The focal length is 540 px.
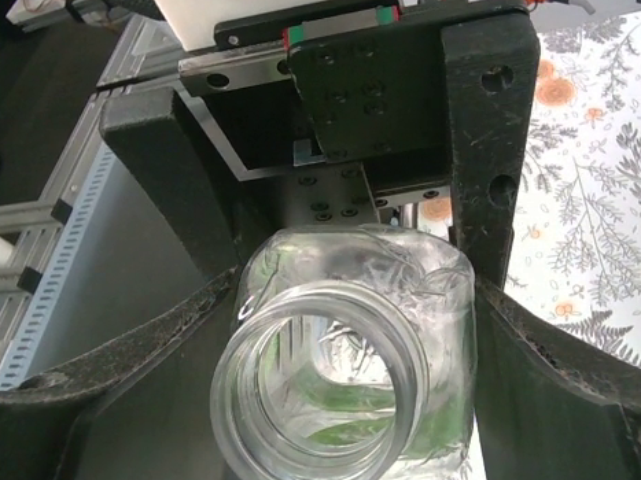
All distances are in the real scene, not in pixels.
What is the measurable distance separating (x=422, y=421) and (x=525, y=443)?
0.094 feet

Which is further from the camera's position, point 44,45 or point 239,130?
point 44,45

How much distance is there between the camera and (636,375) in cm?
7.9

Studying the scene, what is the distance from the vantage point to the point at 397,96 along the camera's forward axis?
0.469 ft

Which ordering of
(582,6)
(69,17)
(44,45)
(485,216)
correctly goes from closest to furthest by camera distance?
(485,216) → (582,6) → (69,17) → (44,45)

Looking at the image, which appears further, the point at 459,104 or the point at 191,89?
the point at 191,89

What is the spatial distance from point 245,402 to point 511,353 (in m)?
0.05

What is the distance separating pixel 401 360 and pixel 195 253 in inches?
3.16

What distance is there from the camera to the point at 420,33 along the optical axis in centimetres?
12.6

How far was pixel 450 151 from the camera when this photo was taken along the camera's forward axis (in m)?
0.14

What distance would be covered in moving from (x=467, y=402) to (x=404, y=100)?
0.08 metres

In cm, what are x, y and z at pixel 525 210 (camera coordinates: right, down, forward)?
(19.7, -2.8, 50.4)

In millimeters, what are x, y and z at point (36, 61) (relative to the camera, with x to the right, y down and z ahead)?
(-1687, -1070, 3278)

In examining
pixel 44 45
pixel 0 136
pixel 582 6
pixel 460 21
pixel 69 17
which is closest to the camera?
pixel 460 21

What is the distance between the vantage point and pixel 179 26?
0.14 m

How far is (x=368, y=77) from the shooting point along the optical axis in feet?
0.45

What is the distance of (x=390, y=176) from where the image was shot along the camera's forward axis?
0.596 ft

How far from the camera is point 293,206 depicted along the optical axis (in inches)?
7.15

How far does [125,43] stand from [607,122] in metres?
0.87

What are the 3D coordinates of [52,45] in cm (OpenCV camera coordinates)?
(-160.5, -117.2, 330.1)

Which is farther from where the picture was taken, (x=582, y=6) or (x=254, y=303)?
(x=582, y=6)

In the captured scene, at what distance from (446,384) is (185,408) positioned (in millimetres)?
56

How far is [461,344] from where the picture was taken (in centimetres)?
12.3
